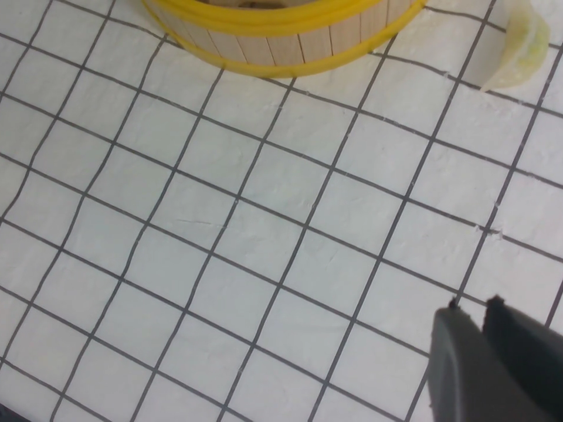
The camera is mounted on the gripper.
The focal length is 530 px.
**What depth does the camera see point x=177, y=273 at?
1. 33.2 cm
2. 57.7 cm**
1

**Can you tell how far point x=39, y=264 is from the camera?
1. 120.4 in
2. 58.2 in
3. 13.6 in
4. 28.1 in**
3

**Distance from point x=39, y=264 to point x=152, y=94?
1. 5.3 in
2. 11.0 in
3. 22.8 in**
1

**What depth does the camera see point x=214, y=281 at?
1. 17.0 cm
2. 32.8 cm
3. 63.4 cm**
2

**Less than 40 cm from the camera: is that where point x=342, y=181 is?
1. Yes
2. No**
1

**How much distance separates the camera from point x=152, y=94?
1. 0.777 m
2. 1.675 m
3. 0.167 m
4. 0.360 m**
4

